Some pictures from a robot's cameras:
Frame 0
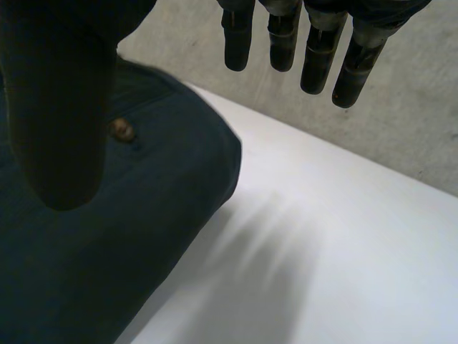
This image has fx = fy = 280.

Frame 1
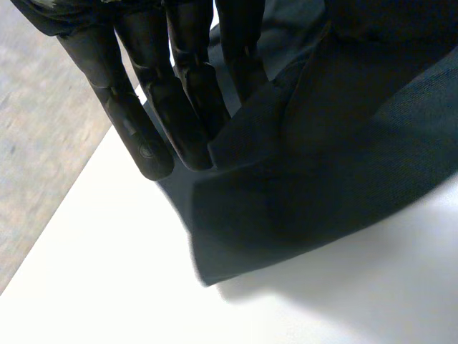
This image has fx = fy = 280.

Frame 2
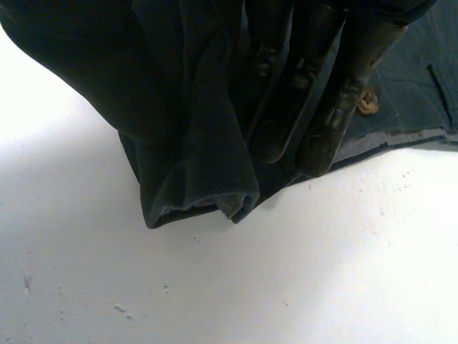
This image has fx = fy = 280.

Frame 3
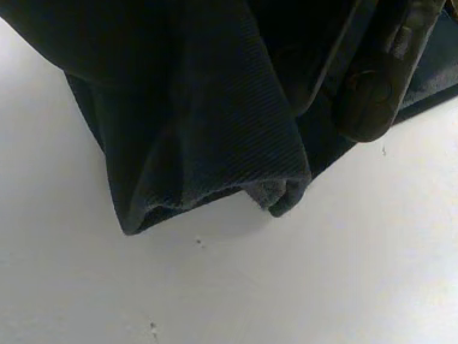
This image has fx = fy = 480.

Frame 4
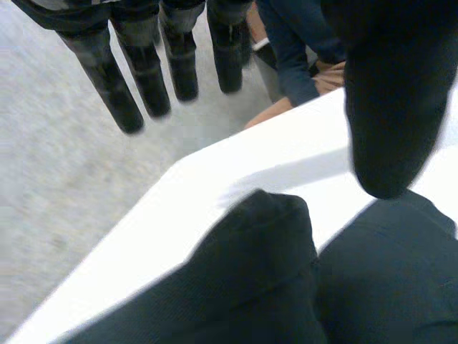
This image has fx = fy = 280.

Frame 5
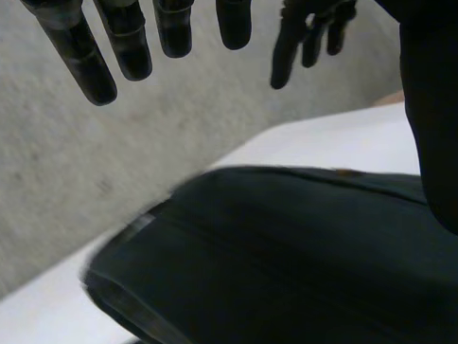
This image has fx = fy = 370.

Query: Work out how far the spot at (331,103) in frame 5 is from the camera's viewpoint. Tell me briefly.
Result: 112.0 centimeters or so.
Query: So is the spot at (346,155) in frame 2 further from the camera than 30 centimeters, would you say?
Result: No
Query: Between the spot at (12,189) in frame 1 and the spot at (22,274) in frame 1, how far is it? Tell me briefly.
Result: That's roughly 13.0 centimeters.
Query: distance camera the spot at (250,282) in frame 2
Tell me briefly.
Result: About 12.3 centimeters.
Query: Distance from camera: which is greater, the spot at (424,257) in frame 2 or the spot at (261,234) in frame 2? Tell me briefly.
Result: The spot at (424,257) in frame 2 is the farther one.
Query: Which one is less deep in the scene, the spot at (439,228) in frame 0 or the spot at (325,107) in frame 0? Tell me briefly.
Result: The spot at (439,228) in frame 0 is closer to the camera.
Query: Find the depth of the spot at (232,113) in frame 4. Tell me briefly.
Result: Maybe 131.7 centimeters.
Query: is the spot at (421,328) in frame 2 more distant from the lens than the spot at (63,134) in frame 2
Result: Yes
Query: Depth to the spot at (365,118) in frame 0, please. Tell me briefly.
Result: 60.0 centimeters or so.
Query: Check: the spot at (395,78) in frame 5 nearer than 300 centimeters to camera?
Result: Yes
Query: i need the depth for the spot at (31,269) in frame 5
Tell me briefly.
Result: About 59.0 centimeters.
